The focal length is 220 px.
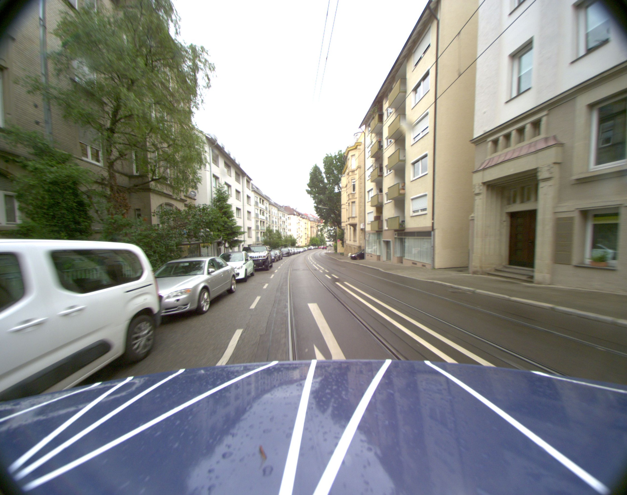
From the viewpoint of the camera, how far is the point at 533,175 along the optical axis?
26.3 ft

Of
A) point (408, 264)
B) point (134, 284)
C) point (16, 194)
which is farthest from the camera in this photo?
point (408, 264)

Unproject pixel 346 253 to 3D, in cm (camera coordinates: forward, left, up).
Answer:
(4372, -636, -71)

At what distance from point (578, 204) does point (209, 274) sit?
450 inches

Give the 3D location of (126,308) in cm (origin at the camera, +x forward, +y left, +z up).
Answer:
(307, 263, -81)

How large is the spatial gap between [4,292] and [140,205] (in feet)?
46.0

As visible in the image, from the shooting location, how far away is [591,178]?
644 centimetres

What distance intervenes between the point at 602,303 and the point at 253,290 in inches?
436

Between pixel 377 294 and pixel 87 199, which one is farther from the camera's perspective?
pixel 87 199

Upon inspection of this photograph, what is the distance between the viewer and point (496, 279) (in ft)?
31.5

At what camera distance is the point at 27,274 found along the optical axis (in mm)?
2037

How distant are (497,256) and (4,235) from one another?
62.3ft

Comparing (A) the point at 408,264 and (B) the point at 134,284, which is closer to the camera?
(B) the point at 134,284

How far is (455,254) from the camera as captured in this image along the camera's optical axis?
13.9 metres

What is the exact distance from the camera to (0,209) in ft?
24.6

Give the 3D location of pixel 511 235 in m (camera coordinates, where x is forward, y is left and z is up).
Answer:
(9.79, -8.77, 0.65)

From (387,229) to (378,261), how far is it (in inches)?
134

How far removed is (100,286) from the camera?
9.02 feet

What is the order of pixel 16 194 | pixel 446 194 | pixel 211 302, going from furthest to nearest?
1. pixel 446 194
2. pixel 16 194
3. pixel 211 302

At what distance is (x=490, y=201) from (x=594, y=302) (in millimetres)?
5090

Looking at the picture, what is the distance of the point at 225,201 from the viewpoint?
82.1 feet

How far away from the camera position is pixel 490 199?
9870mm

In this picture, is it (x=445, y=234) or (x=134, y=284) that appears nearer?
(x=134, y=284)
